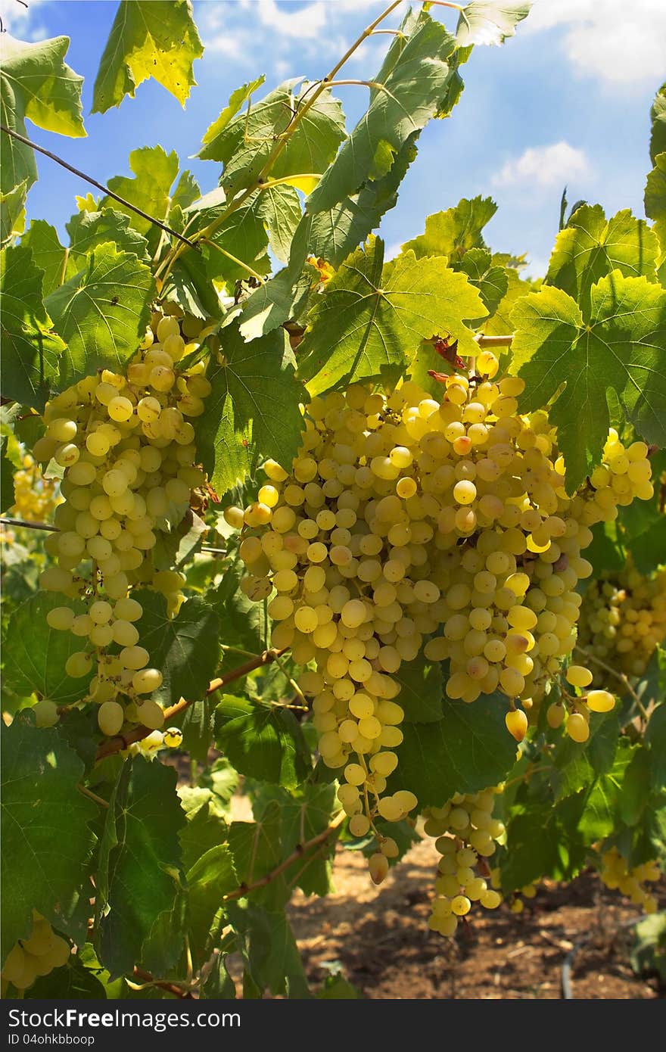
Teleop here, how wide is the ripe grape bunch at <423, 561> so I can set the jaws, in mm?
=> The estimated width of the ripe grape bunch at <423, 561> is 193 millimeters.
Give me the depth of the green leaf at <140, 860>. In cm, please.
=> The green leaf at <140, 860> appears at a camera distance of 72.4 centimeters.
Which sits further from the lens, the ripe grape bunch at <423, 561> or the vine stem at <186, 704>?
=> Of the two, the vine stem at <186, 704> and the ripe grape bunch at <423, 561>, the farther is the vine stem.
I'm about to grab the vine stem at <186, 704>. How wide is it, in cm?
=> For the vine stem at <186, 704>, the width is 0.7 centimeters.
